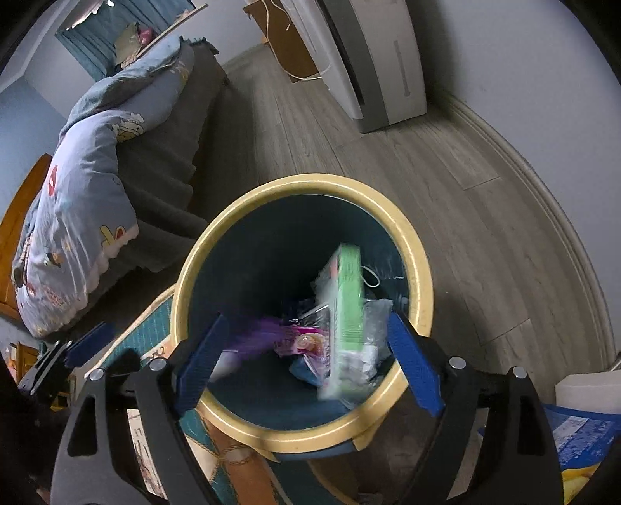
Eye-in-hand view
* **farther target (point (250, 242), the white cap seen at (225, 365)):** Point (250, 242).
* **measured distance the white cap seen at (225, 365) to point (325, 194):** 9in.
* **point (256, 111) depth (from camera):** 37in.
